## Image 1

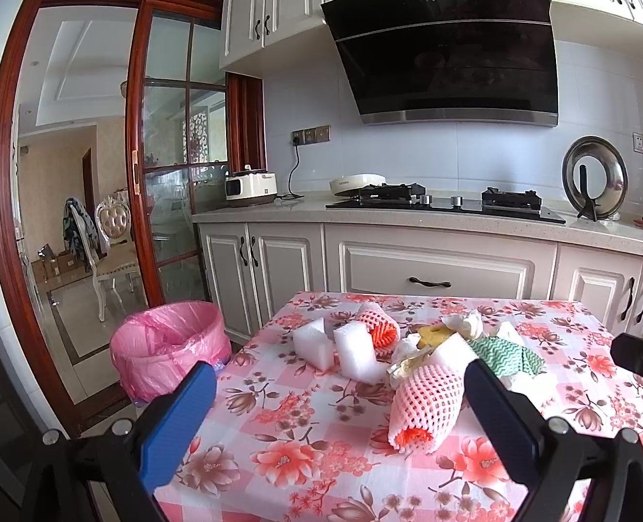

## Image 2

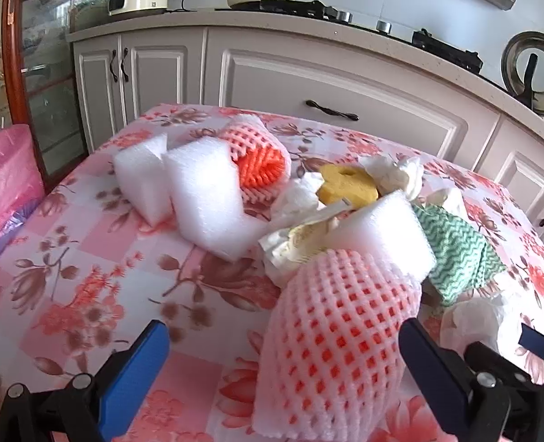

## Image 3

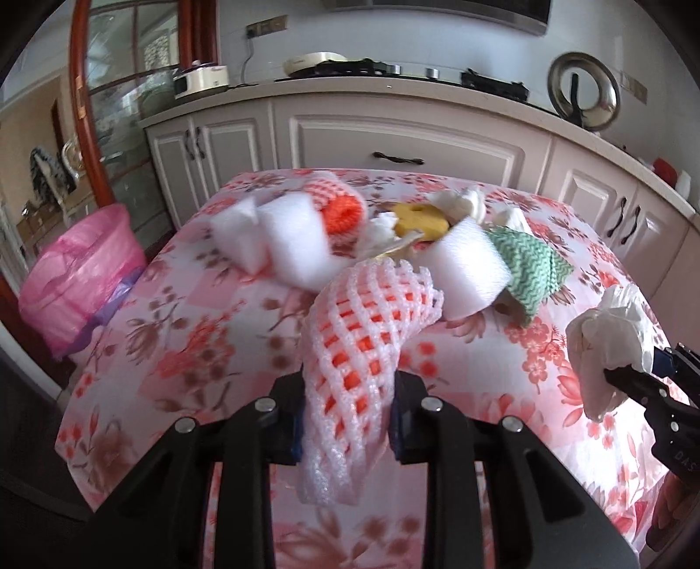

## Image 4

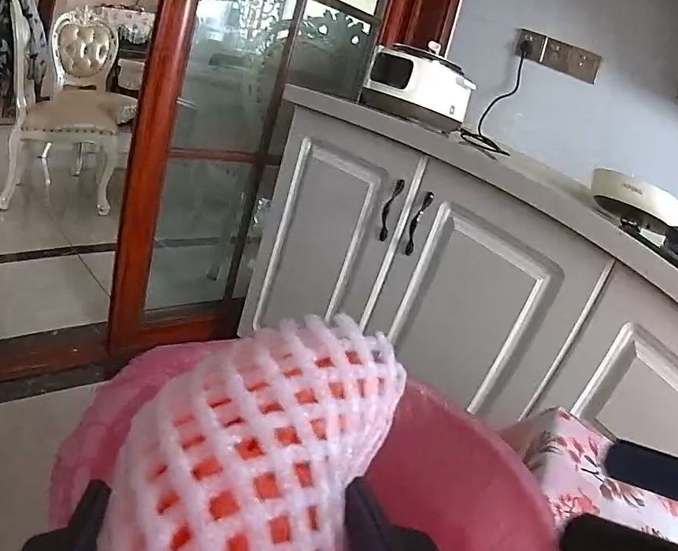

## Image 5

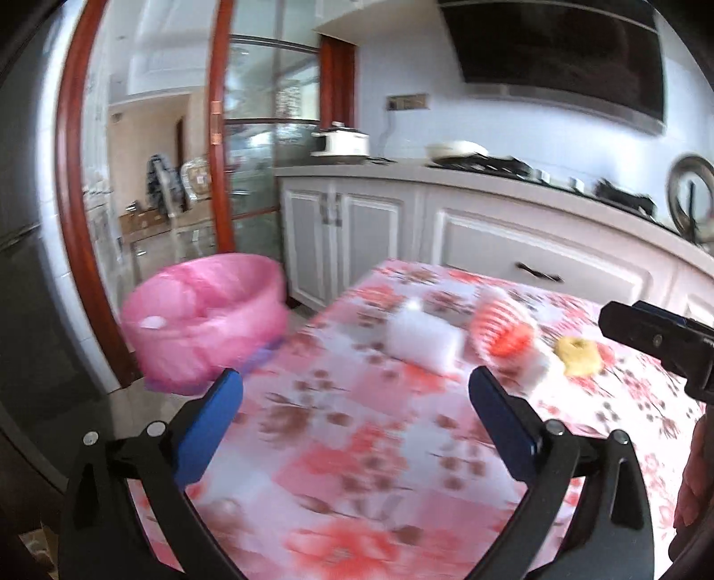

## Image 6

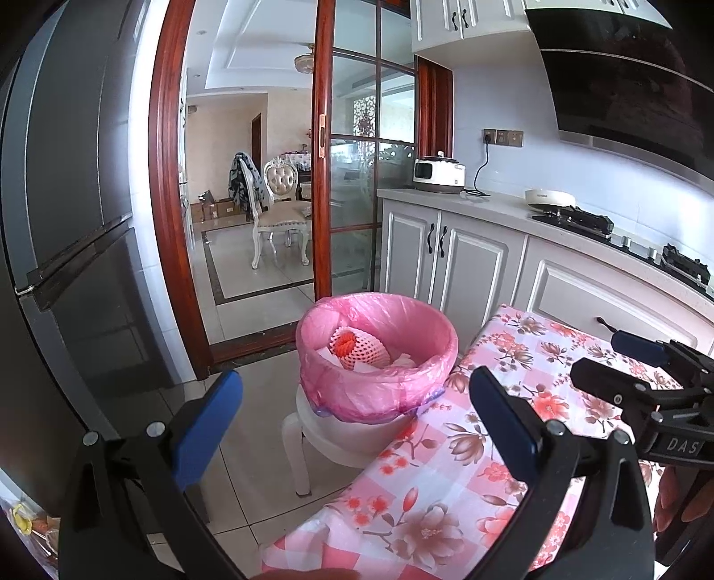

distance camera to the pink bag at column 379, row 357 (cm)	49.7
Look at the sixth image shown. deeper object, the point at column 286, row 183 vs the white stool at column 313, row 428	point at column 286, row 183
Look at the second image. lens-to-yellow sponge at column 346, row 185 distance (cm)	28.9
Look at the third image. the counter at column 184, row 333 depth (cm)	22.4
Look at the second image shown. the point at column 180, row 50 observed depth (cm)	66.5
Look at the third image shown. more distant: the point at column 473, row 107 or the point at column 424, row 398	point at column 473, row 107
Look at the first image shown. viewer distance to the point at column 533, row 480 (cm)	4.7
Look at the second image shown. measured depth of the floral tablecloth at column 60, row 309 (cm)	17.1
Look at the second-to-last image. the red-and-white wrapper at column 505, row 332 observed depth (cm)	26.9
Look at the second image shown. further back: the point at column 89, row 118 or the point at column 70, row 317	point at column 89, row 118
